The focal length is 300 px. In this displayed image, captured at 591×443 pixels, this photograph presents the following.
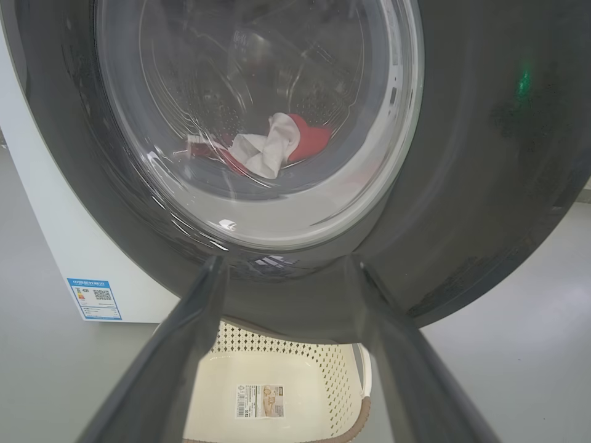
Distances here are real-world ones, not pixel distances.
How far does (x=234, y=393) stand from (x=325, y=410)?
150mm

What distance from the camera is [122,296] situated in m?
0.508

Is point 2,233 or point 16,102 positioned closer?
point 16,102

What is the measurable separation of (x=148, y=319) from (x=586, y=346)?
3.123 feet

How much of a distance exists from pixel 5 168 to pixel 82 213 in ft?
2.739

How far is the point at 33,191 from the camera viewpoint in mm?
371

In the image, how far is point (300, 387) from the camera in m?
0.515

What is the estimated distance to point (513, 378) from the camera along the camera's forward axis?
1.923 feet

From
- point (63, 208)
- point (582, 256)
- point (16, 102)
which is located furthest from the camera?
point (582, 256)

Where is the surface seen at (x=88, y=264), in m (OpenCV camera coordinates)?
(-0.327, 0.070, 0.458)

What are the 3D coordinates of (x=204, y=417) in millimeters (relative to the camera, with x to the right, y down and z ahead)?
(-141, 306, 459)

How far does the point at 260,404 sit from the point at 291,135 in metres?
0.433

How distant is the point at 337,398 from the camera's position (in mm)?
467

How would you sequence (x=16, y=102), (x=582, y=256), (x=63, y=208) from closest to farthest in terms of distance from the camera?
(x=16, y=102), (x=63, y=208), (x=582, y=256)

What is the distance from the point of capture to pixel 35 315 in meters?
0.555

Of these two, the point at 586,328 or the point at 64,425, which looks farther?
the point at 586,328

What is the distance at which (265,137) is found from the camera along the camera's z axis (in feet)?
1.480

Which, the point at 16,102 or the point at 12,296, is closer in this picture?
the point at 16,102

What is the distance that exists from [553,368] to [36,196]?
3.208 ft

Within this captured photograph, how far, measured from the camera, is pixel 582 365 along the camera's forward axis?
2.056 ft

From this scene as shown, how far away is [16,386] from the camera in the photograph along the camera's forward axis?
1.485 feet

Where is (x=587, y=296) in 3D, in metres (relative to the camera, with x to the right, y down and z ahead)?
(0.800, 0.205, 0.807)

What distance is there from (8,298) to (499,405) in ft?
3.203
